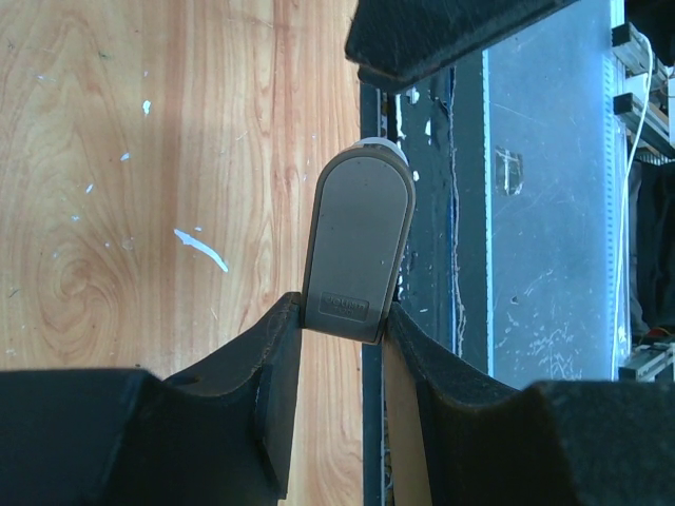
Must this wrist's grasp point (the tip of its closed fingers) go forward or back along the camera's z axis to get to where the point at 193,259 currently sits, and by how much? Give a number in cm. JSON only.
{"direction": "forward", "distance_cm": 5.5}

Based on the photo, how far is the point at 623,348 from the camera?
0.665m

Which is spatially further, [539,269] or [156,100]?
[539,269]

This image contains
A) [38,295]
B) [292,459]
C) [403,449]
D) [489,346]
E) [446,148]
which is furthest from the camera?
[489,346]

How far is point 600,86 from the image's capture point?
60.0cm

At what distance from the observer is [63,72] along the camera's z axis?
0.169m

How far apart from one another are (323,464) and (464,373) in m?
0.208

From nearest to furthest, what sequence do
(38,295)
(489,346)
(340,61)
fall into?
(38,295)
(340,61)
(489,346)

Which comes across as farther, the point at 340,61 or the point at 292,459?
the point at 340,61

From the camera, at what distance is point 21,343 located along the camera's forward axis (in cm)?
15.9

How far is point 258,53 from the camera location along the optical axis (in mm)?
231

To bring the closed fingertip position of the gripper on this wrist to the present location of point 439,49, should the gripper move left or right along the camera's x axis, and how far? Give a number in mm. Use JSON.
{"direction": "right", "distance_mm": 17}

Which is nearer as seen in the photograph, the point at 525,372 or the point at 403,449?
the point at 403,449

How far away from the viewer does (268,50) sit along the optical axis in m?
0.234

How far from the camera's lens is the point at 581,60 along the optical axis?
552mm

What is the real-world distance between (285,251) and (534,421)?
0.693 ft

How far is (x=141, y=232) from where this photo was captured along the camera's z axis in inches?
7.44

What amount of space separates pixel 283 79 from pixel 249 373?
205 mm

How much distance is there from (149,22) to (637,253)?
99.3 centimetres

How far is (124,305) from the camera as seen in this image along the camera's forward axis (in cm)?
18.4

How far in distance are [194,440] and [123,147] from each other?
172 mm

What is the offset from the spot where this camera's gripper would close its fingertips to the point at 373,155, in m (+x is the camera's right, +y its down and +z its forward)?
(0.009, -0.045, -0.042)

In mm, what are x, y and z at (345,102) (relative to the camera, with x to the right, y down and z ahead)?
(1, -102, 273)

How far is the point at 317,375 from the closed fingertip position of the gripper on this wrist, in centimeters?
12.1

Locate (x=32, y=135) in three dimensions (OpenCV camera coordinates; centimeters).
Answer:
(-12.4, -4.8, 16.2)

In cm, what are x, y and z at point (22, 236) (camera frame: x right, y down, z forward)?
(-12.6, -0.8, 16.0)

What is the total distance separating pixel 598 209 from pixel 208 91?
57.7 cm
